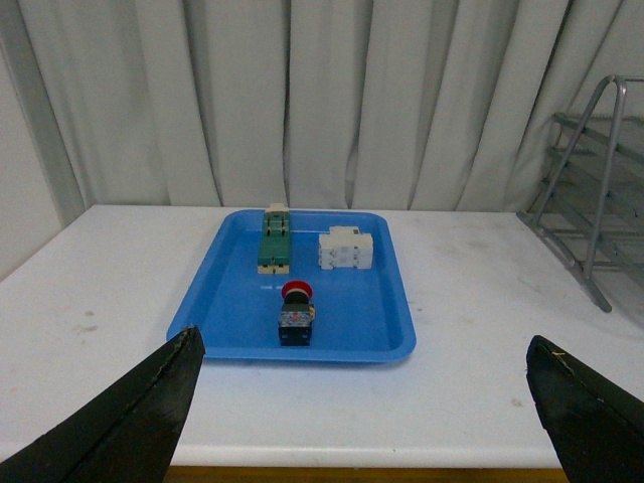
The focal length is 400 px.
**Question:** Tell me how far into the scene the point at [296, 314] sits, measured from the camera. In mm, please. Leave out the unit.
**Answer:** 451

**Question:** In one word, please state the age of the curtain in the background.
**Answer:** Unknown

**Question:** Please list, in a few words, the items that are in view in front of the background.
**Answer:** Blue tray, green object, white block, black object with red top, metal rack, black gripper fingers

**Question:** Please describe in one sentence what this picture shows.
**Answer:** A gripper faces a white surface on which a blue tray holds a few small objects.

